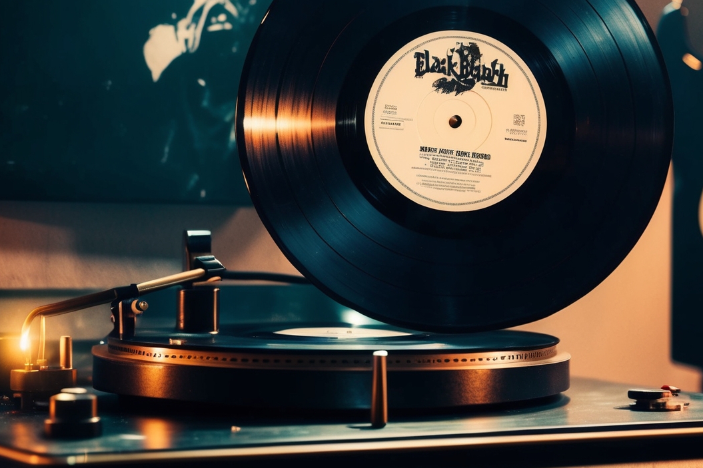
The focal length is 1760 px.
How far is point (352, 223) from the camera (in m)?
1.347
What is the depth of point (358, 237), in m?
1.344
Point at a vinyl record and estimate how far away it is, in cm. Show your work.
Pixel: (455, 120)
Opposite edges: (243, 80), (667, 160)
Apparent span = √((667 − 243)² + (160 − 80)²) = 431 px
True span ≈ 33.6 cm
Depth = focal length × true span ÷ apparent span = 1760 × 33.6 ÷ 431 = 137.2 cm
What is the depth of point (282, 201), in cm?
133.2
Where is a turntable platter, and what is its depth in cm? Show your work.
Pixel: (334, 367)
Opposite edges: (96, 367), (568, 371)
Apparent span = √((568 − 96)² + (371 − 367)²) = 472 px
True span ≈ 34.6 cm
Depth = focal length × true span ÷ apparent span = 1760 × 34.6 ÷ 472 = 129.0 cm
